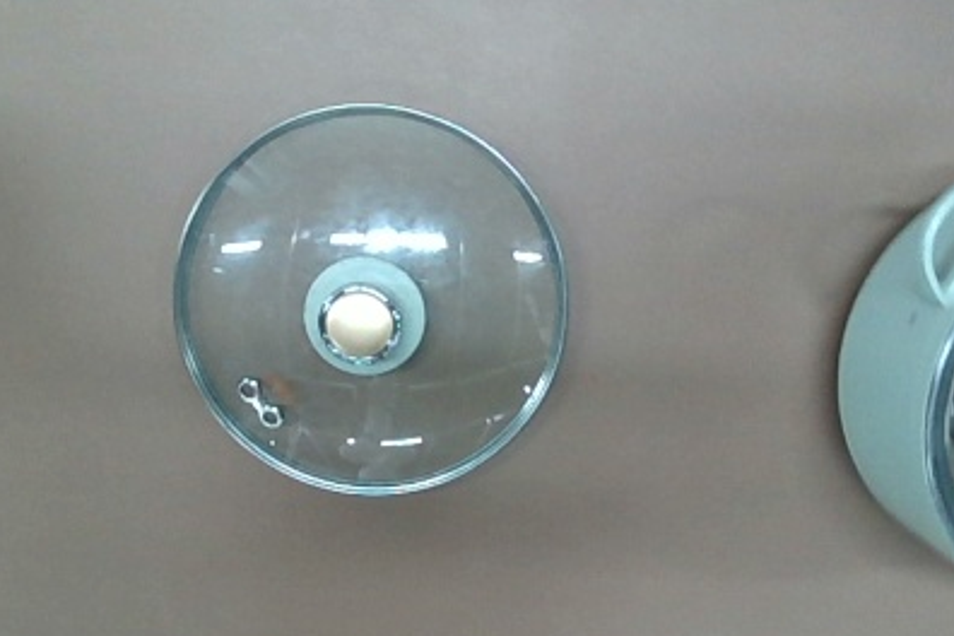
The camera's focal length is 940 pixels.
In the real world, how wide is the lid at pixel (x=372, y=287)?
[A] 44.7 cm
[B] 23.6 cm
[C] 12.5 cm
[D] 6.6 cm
[B]
